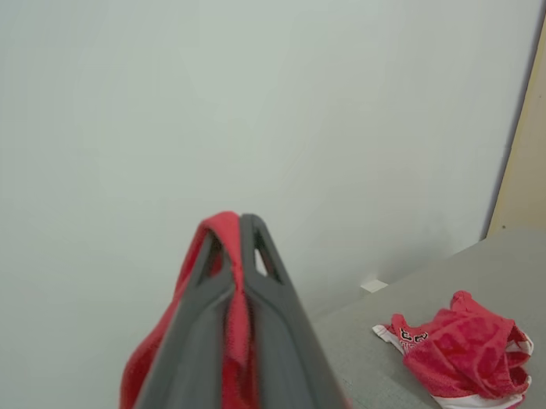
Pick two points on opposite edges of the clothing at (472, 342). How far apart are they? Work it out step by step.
Real size ≈ 13.6 cm
Edge pixels: (424, 386), (501, 317)
Apparent size = √((501 − 424)² + (386 − 317)²) = 103 px
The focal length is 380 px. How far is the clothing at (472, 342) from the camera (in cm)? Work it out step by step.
Depth = focal length × real size ÷ apparent size = 380 × 13.6 ÷ 103 = 50.2 cm
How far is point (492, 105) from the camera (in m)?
1.303
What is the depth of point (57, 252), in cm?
55.3
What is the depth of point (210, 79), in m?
0.633
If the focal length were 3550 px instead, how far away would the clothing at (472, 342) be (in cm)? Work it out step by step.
Depth = focal length × real size ÷ apparent size = 3550 × 13.6 ÷ 103 = 468.7 cm
